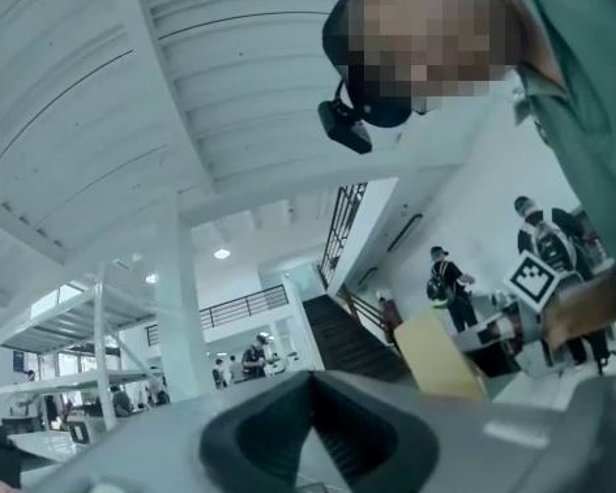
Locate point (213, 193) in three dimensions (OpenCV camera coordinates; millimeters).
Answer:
(-800, -469, 1579)

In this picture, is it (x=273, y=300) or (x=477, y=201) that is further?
(x=273, y=300)

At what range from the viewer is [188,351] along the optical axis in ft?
3.125

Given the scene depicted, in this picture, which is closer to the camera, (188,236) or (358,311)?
(188,236)

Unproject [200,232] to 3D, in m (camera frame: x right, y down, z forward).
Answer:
(-3.300, -0.491, 5.617)

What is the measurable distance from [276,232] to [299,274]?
1.748m

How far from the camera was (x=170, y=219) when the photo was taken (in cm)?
144.0

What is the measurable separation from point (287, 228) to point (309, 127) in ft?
18.540

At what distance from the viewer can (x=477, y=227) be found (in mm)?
2380

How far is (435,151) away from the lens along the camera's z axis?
2.076m

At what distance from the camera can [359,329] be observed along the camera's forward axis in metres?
4.179

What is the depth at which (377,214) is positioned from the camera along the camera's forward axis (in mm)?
2808

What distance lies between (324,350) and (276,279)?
415.5 cm

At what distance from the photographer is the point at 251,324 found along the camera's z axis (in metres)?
5.935

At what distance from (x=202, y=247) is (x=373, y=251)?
5.424 metres

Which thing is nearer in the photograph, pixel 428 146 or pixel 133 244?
pixel 133 244

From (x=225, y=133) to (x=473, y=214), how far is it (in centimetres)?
320.1

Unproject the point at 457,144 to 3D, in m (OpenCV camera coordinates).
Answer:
(1.900, -1.377, 2.090)

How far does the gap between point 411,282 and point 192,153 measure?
176.34 inches

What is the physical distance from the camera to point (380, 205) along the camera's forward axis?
8.845 ft

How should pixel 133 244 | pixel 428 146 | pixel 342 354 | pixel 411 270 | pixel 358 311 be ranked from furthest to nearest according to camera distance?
pixel 358 311
pixel 411 270
pixel 342 354
pixel 428 146
pixel 133 244

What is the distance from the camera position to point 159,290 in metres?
1.142

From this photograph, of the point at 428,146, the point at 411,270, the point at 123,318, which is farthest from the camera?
the point at 411,270
